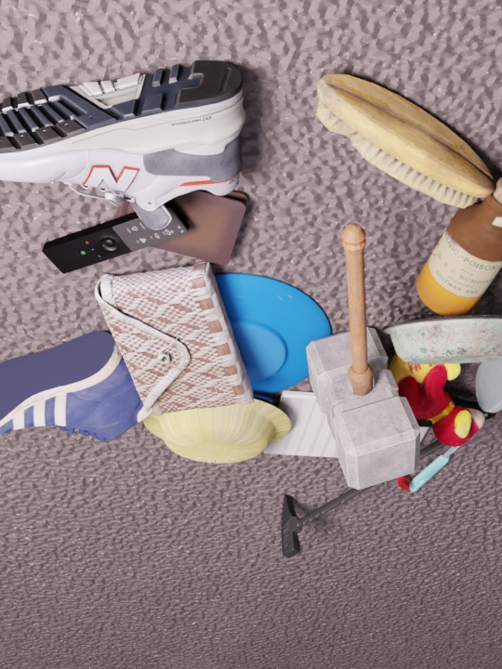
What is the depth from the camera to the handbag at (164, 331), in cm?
91.3
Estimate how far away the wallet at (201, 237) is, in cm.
82.6
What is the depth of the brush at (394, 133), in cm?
75.2
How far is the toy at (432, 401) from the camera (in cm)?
101.9
